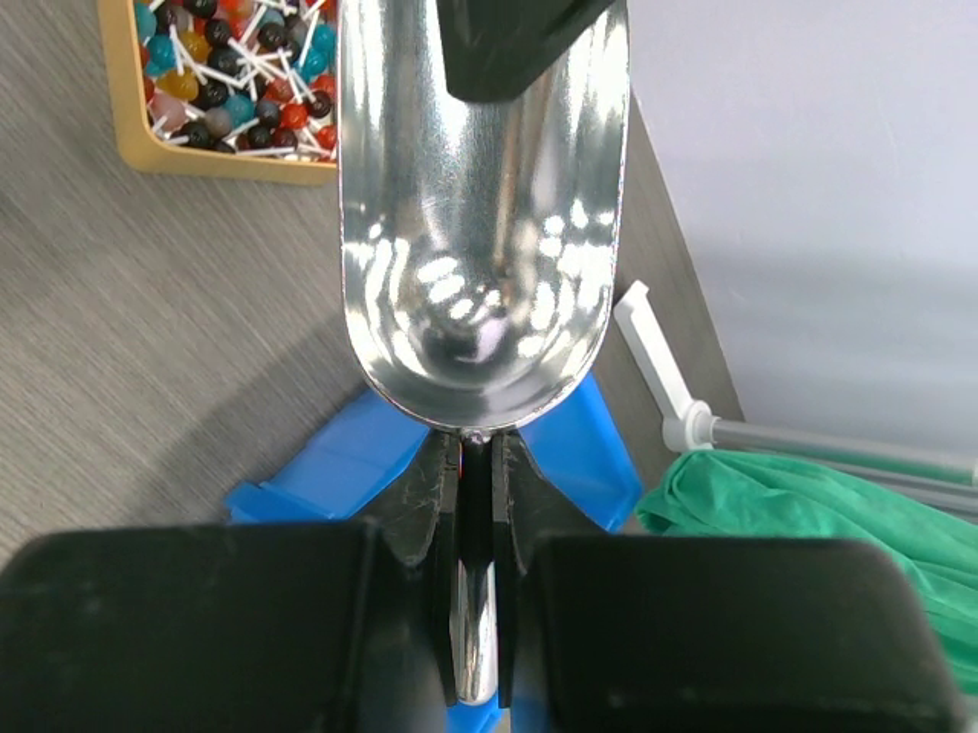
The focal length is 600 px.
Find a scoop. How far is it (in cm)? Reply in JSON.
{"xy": [480, 209], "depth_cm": 12.7}
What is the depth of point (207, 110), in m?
0.293
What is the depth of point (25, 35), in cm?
25.1
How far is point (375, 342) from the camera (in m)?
0.128
